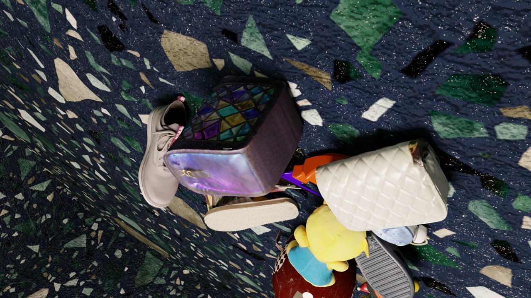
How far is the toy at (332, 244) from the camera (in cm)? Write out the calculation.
Edge pixels: (309, 283), (364, 231)
Real size parallel to the image plane ≈ 16.5 cm
Size in the image = √((364 - 309)² + (283 - 231)²) = 76 px
Focal length ≈ 380 px
Distance = focal length × real size / size in the image = 380 × 16.5 / 76 = 82.5 cm
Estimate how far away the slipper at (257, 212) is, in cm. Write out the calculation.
Edge pixels: (204, 222), (296, 202)
Real size parallel to the image plane ≈ 25.4 cm
Size in the image = √((296 - 204)² + (222 - 202)²) = 94 px
Distance = focal length × real size / size in the image = 380 × 25.4 / 94 = 102.7 cm
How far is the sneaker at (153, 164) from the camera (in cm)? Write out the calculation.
Edge pixels: (169, 103), (156, 208)
Real size parallel to the image plane ≈ 24.3 cm
Size in the image = √((169 - 156)² + (208 - 103)²) = 106 px
Distance = focal length × real size / size in the image = 380 × 24.3 / 106 = 87.1 cm
